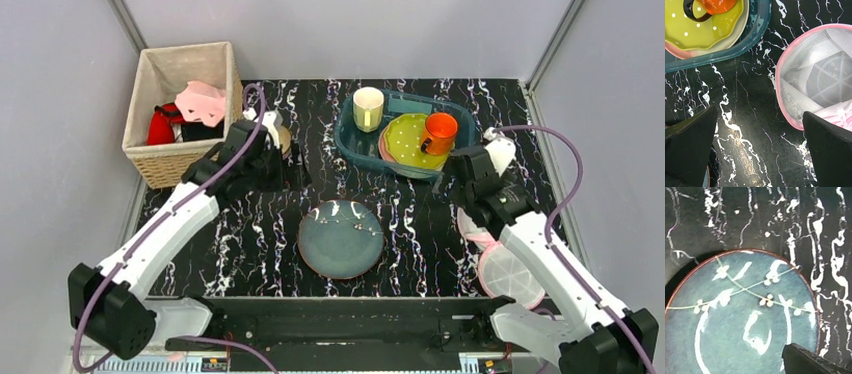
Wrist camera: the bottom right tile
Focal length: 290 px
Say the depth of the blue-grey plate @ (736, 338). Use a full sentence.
The blue-grey plate @ (736, 338) lies at roughly 346 mm from the camera.
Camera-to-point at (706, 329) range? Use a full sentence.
As far as I can tell, the point at (706, 329) is 325 mm from the camera.
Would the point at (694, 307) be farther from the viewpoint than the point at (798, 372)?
yes
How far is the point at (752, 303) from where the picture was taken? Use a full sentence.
Looking through the camera, the point at (752, 303) is about 355 mm away.
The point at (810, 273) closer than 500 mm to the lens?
yes
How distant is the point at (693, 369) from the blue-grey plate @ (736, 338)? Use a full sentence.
The Euclidean distance from the blue-grey plate @ (736, 338) to the point at (693, 369) measures 65 mm.
